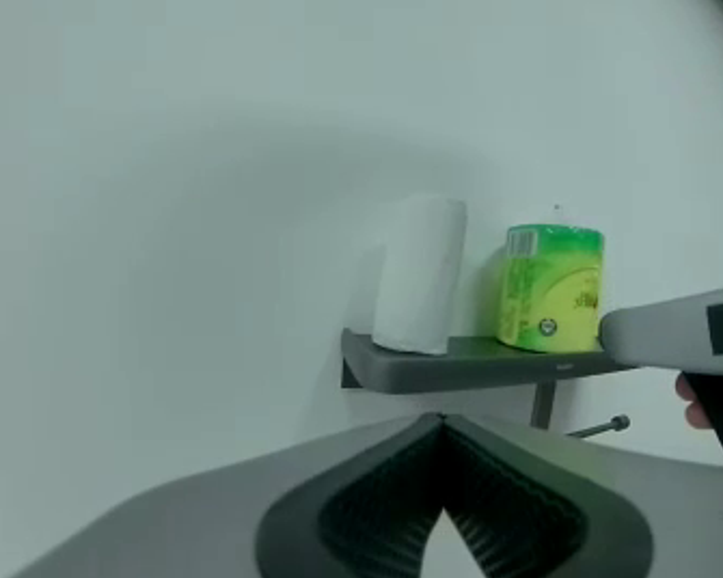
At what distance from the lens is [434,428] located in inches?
3.90

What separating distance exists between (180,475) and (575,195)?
47.3 cm

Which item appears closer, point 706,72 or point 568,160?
point 568,160

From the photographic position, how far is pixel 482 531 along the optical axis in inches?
3.30

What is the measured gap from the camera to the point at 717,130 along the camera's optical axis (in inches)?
15.15

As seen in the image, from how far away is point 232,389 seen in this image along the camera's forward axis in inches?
9.90

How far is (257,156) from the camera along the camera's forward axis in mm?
246

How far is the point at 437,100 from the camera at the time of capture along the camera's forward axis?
10.66 inches

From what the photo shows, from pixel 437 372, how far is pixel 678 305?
129 millimetres

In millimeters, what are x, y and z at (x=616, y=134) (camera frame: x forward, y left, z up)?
(320, -332, 209)

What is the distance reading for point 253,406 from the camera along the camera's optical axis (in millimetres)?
255

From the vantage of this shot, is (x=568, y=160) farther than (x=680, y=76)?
No

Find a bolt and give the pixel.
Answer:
(598,423)

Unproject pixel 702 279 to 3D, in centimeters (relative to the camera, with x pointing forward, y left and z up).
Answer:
(37.5, -58.7, 0.6)

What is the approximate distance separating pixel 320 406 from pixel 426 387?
0.386ft

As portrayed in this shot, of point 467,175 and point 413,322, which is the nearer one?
point 413,322

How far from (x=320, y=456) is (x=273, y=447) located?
0.203m

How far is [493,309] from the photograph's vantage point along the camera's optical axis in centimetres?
29.2
